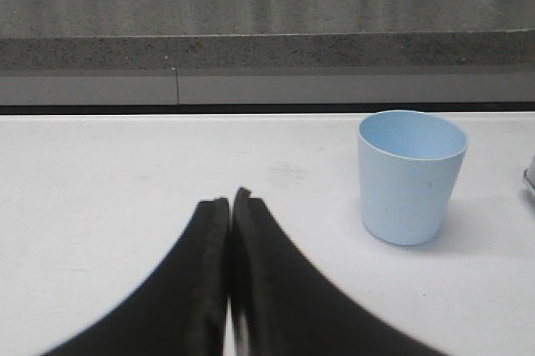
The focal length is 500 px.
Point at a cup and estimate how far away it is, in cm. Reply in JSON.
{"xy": [411, 174], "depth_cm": 34.4}
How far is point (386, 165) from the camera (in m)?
0.35
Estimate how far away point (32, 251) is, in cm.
38.2
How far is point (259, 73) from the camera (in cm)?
57.8
